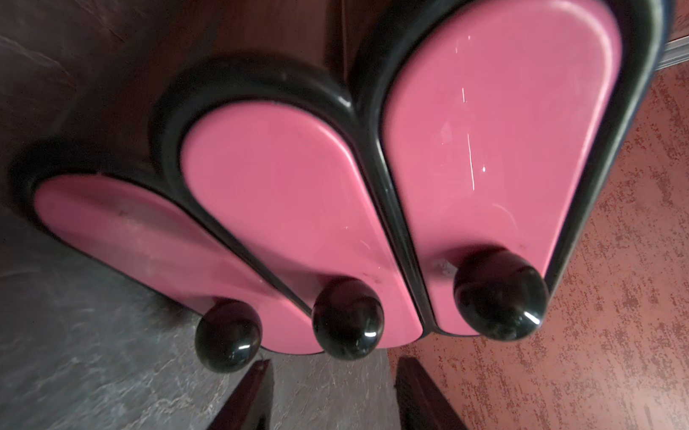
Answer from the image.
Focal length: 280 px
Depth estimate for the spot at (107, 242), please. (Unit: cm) 9.9 centimetres
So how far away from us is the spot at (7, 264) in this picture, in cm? 9.1 centimetres
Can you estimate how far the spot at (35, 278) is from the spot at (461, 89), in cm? 14.6 centimetres
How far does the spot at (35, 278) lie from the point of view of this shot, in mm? 98 millimetres
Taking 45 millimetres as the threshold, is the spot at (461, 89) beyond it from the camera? yes
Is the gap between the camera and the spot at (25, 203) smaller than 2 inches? no
